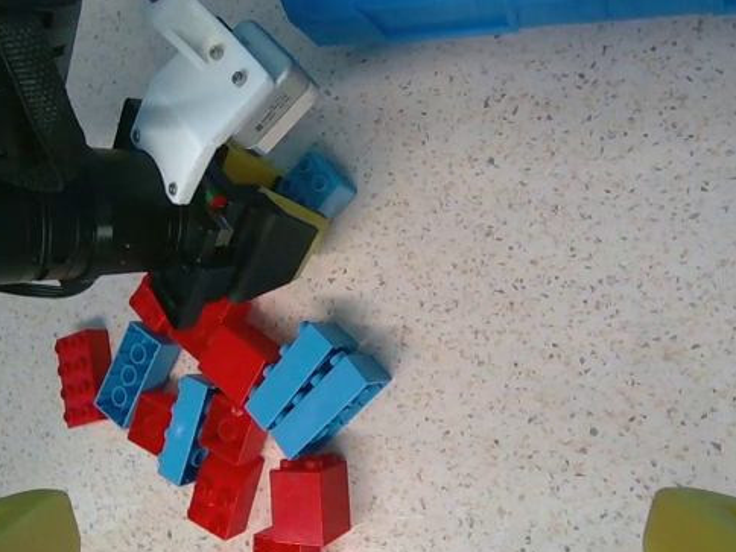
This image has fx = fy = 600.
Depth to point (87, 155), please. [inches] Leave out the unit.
9.3

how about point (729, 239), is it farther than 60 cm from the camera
No.

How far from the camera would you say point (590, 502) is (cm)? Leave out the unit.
27.8

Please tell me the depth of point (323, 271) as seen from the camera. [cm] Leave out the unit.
35.0

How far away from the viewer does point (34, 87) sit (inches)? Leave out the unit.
7.2

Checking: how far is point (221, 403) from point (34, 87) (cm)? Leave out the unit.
21.1

